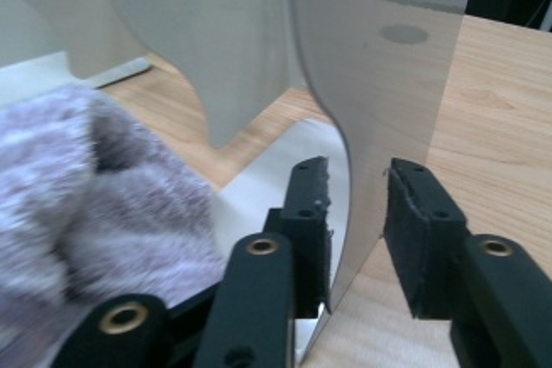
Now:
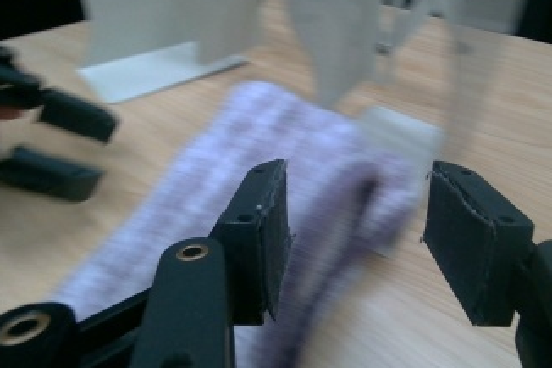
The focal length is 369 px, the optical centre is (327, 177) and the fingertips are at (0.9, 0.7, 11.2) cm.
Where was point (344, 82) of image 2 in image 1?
[244, 94]
